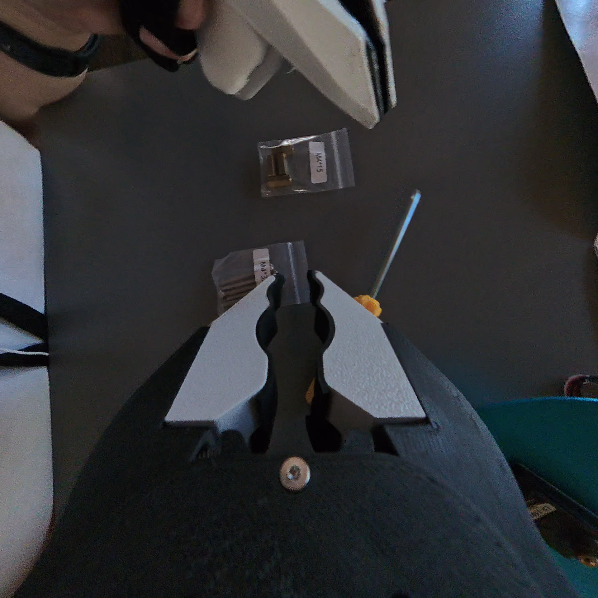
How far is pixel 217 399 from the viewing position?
6.9 cm

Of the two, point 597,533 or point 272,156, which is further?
point 272,156

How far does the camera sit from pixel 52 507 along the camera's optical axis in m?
0.151

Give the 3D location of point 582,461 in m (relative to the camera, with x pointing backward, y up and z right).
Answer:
(-0.096, -0.062, 0.109)

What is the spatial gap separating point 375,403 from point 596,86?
0.240 meters

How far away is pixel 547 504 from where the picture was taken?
9.8 cm

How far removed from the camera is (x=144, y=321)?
162 millimetres

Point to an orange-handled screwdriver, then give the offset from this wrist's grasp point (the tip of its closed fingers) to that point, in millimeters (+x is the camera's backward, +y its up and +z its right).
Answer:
[395, 249], offset (-4, 18, 62)

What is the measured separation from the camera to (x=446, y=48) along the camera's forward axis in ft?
0.577

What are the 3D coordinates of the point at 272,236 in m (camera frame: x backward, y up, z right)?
(-0.165, 0.041, -0.017)

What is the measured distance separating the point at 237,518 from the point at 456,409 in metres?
0.057

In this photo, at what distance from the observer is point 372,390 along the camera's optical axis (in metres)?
0.071

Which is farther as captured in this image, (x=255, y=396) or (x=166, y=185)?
(x=166, y=185)

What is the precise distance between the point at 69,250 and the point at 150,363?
0.099 meters

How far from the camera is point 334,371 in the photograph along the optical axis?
7.7cm

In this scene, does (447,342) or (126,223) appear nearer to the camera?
(447,342)

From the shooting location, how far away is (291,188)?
0.169 m
